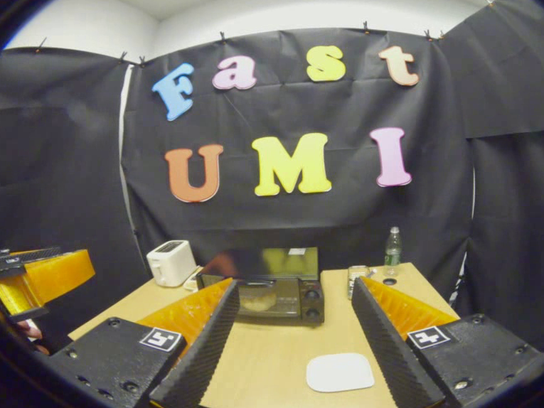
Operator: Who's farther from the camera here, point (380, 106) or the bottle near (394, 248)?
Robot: Point (380, 106)
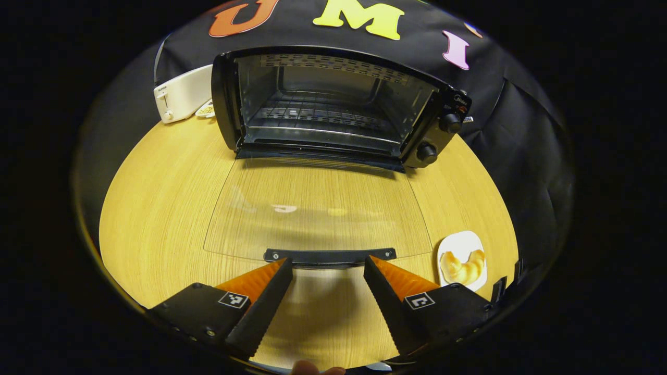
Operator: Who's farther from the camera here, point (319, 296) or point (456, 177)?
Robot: Point (456, 177)
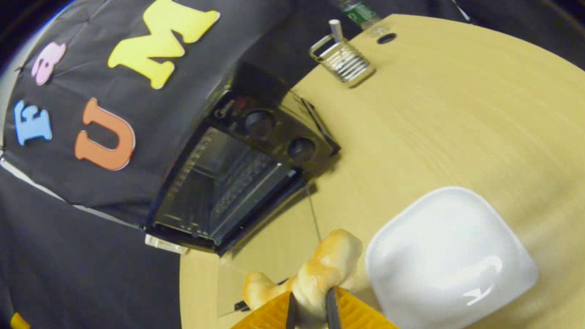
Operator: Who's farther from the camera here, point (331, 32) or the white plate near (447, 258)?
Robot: Point (331, 32)
